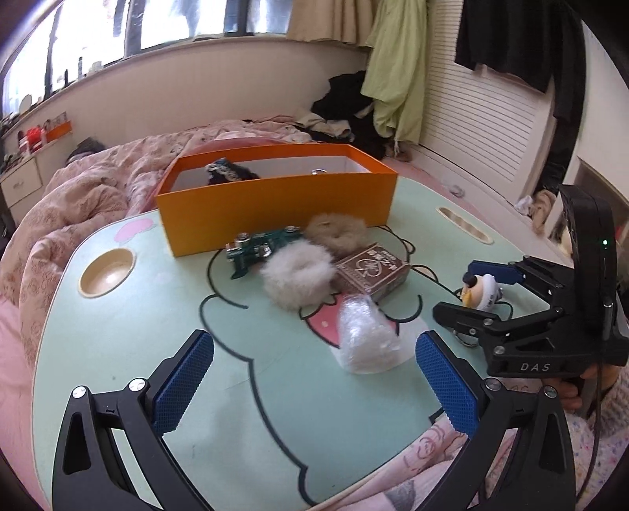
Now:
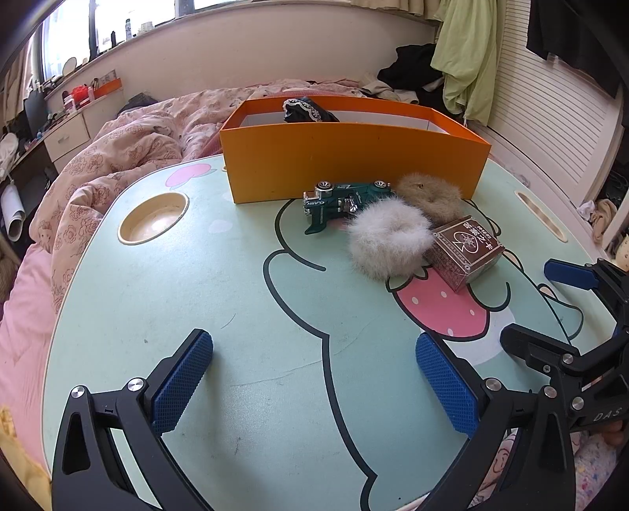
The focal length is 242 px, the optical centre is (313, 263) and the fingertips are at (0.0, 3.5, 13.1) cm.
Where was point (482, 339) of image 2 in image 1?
[390, 348]
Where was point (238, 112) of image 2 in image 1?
[172, 171]
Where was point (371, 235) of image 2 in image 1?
[278, 276]
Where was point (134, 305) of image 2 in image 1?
[100, 350]
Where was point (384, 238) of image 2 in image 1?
[289, 277]
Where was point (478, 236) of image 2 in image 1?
[382, 260]
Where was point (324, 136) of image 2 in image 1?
[241, 193]
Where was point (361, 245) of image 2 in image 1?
[272, 284]
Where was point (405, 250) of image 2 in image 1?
[308, 284]
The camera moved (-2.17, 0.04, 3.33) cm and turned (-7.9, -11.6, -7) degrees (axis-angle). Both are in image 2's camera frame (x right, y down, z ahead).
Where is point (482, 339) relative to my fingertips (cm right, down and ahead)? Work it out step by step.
In image 1: (390, 348)
Lens distortion: too large to triangulate
Depth by eye ≈ 11.1 cm
Right of the camera ≈ 9.9 cm
Down from the camera ≈ 4.4 cm
From the fingertips = (right, down, depth) - fingertips = (9.9, 4.4, 11.1) - (0.0, 3.5, 13.1) = (9.9, 0.9, -2.0) cm
Between the fingers? no
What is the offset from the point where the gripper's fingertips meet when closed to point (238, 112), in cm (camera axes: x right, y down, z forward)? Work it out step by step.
In image 1: (172, 171)
Lens distortion: too large to triangulate
Depth by eye ≈ 19.5 cm
Right of the camera ≈ -7.3 cm
Down from the camera ≈ -14.8 cm
From the fingertips = (right, down, depth) - fingertips = (-7.3, -14.8, 19.5) - (0.0, 3.5, 13.1) = (-7.3, -18.3, 6.4) cm
Between the fingers? no
